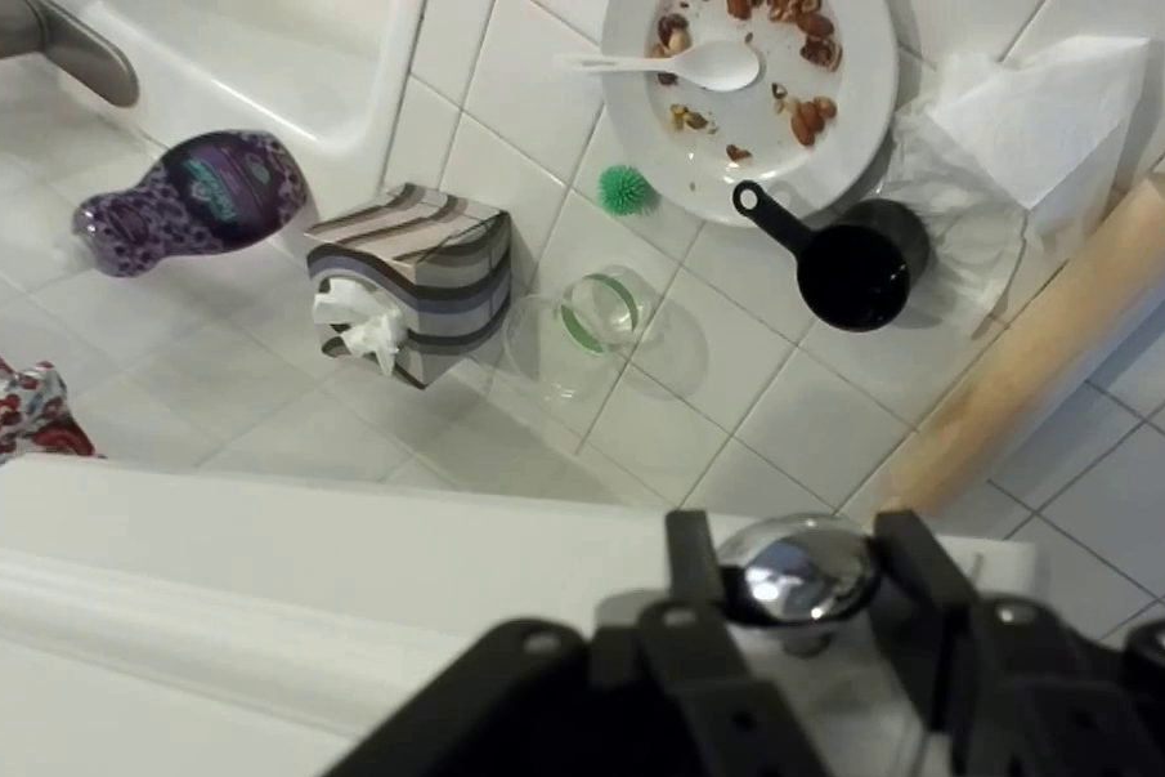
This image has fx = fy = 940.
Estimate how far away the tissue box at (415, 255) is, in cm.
77.8
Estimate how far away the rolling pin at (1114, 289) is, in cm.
55.4
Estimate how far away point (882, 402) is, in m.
0.742
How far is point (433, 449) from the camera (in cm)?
87.9
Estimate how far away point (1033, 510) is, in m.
0.732
